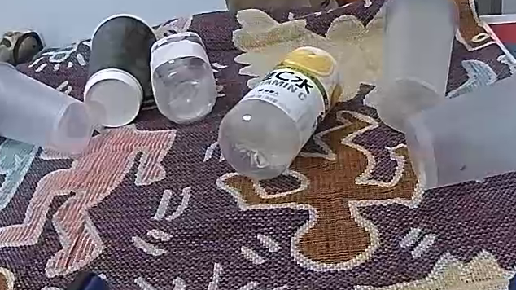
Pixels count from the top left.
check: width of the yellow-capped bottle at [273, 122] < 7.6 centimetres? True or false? True
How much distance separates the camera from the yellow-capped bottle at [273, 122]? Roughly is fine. The depth is 15 inches.
